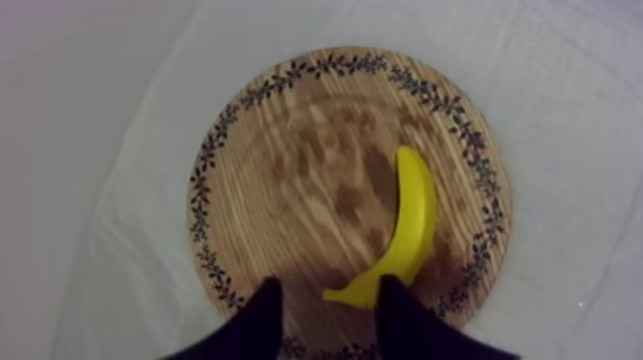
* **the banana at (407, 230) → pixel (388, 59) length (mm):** 170
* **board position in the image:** (286, 191)
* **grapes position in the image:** Grapes not found
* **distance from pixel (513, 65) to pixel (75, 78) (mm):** 479
